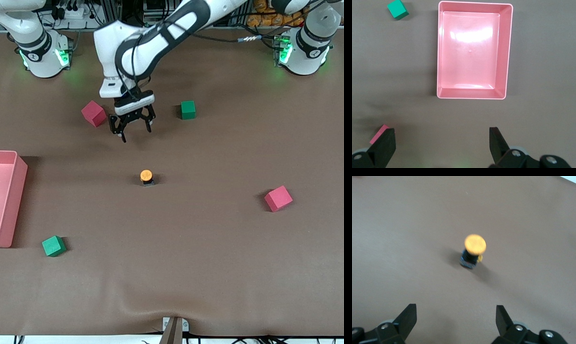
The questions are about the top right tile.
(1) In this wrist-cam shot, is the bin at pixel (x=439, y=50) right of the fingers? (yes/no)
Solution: No
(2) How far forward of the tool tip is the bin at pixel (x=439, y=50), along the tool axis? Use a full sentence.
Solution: Along the tool axis, the bin at pixel (x=439, y=50) sits beyond the tool tip by 42.7 cm.
